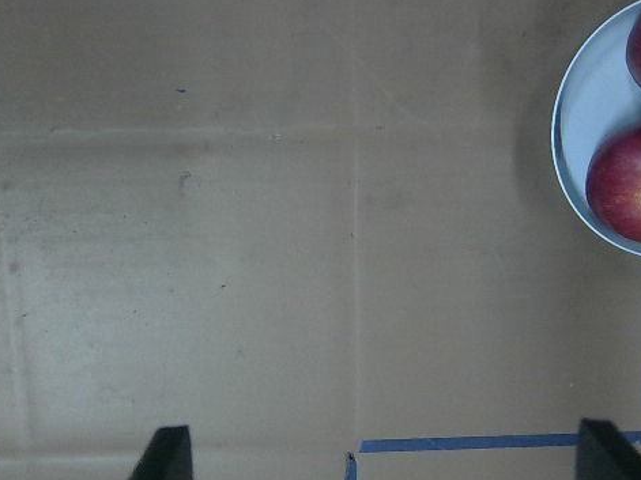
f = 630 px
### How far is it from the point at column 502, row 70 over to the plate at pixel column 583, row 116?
6.5 cm

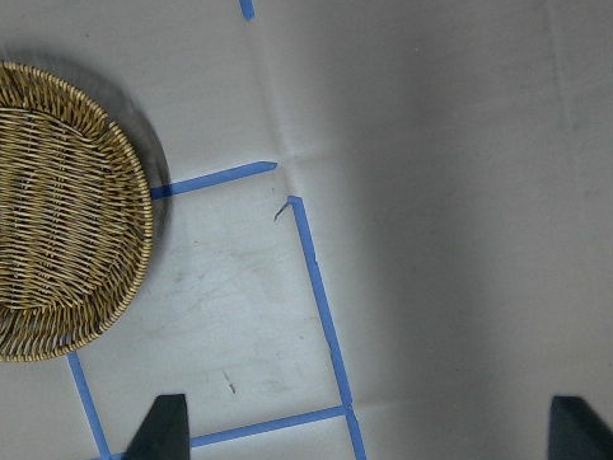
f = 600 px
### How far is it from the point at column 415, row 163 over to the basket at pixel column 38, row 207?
31.8 cm

